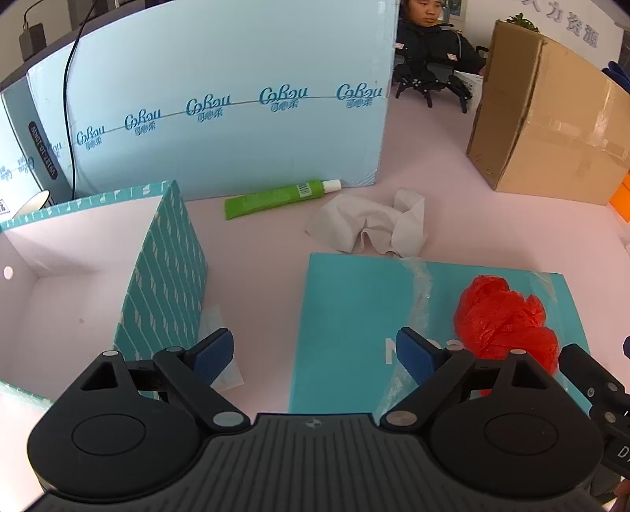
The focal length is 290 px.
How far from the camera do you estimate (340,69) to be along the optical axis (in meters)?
0.27

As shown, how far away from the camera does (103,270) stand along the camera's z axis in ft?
0.98

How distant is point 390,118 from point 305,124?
0.34m

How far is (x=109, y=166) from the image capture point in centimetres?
31.1

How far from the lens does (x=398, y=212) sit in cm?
32.2

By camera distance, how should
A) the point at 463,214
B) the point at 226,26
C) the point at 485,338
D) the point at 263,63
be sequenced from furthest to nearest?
1. the point at 463,214
2. the point at 263,63
3. the point at 226,26
4. the point at 485,338

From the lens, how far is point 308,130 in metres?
0.32

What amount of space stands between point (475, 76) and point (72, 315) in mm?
1047

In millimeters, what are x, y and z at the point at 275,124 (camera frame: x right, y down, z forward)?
(-43, -161, 310)

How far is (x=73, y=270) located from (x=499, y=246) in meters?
0.56

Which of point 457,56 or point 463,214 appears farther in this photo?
point 457,56

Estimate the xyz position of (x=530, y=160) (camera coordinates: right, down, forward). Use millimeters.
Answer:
(342, -164, 350)

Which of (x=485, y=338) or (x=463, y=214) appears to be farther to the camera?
(x=463, y=214)

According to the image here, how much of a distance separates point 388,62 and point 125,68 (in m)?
0.29

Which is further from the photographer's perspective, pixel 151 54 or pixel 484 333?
pixel 151 54

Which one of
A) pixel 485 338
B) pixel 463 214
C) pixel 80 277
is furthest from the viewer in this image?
pixel 463 214

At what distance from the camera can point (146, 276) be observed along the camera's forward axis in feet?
0.57

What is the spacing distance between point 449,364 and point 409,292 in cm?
17.6

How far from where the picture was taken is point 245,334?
0.26m

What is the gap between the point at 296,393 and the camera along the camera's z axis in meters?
0.20

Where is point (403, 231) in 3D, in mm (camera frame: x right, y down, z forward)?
(101, -37, 320)

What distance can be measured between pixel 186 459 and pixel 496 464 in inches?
2.50

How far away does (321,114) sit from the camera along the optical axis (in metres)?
0.30
